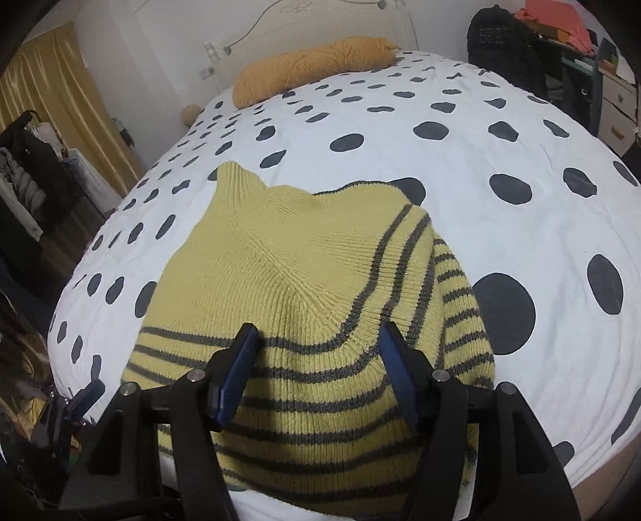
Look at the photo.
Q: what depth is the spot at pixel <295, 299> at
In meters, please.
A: The camera is 0.140m from the spot at pixel <295, 299>.
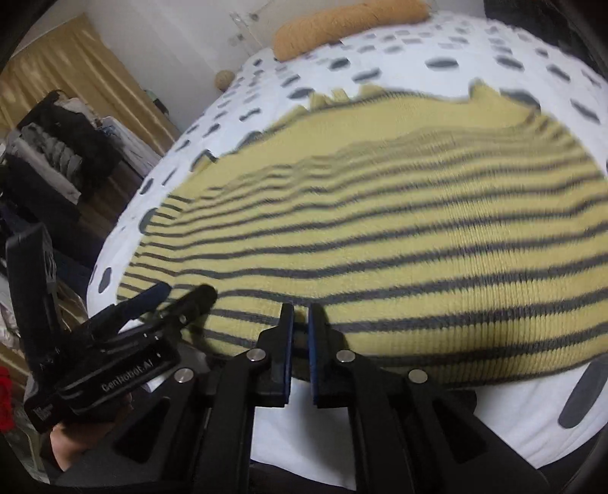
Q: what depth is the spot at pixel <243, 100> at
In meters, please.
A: The camera is 0.606m from the spot at pixel <243, 100>.
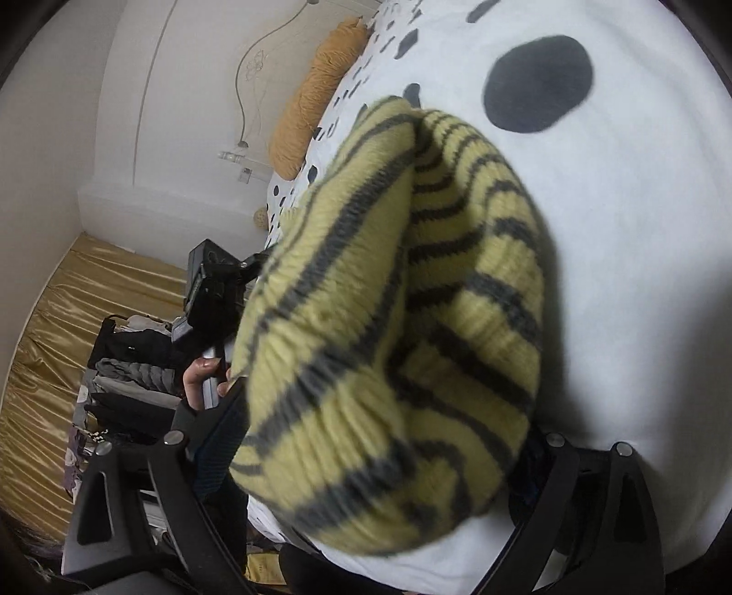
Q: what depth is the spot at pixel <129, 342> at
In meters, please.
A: The camera is 1.199m from the spot at pixel <129, 342>.
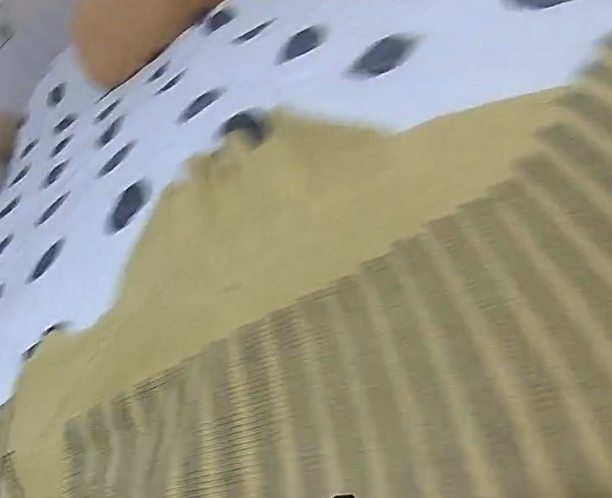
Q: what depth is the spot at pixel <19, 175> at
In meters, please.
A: The camera is 0.977m from the spot at pixel <19, 175>.
